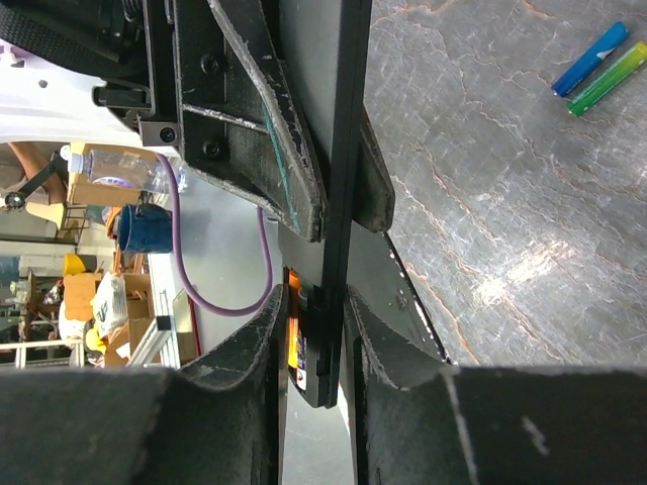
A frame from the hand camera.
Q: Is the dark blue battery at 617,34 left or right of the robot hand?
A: Right!
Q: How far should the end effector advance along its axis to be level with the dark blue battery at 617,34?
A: 14.1cm along the approach axis.
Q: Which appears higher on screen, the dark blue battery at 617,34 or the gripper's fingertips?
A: The dark blue battery at 617,34 is higher in the frame.
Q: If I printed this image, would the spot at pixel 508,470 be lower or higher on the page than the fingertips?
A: In the image, the spot at pixel 508,470 appears lower than the fingertips.
